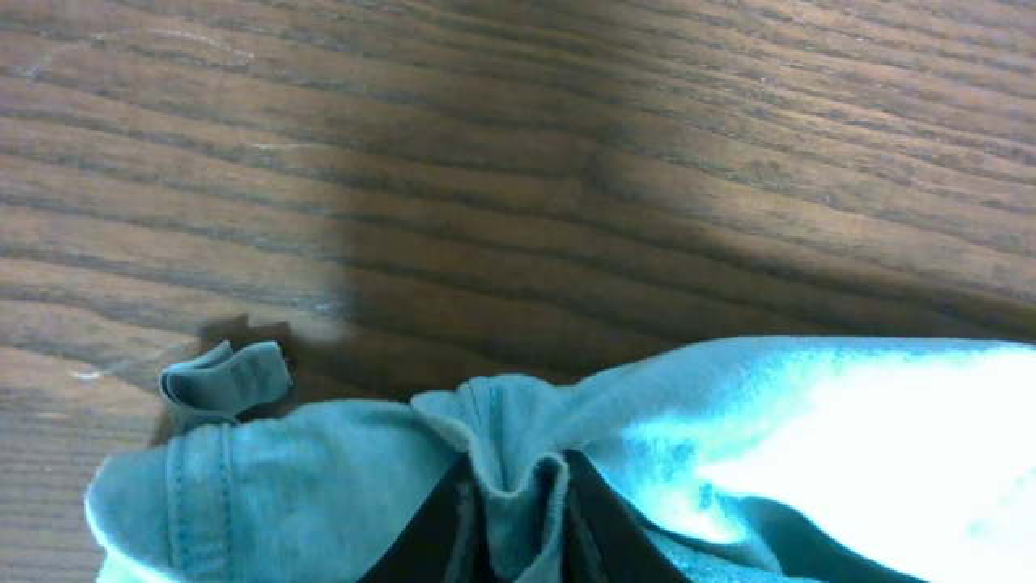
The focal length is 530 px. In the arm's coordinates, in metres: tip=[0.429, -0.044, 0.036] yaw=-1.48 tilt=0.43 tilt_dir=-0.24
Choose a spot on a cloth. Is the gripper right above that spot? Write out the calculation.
Cloth: pixel (858, 434)
Going straight down, the gripper lands at: (501, 432)
Error right in the image ~ 0.096 m
Error up in the image ~ -0.006 m
Image right, in the arm's axes = (cos(yaw), sin(yaw)) = (cos(-1.48), sin(-1.48)) = (0.091, -0.996)
Image up, in the arm's axes = (-sin(yaw), cos(yaw)) = (0.996, 0.091)
Move = error right * image right + error up * image up = 0.096 * (0.091, -0.996) + (-0.006) * (0.996, 0.091) = (0.003, -0.096) m
Goal = tip + move = (0.429, -0.044) + (0.003, -0.096) = (0.432, -0.140) m
Length of the move = sqrt(0.003**2 + (-0.096)**2) = 0.096 m
Lined up (within 0.02 m)? 0.096 >= 0.02, so no
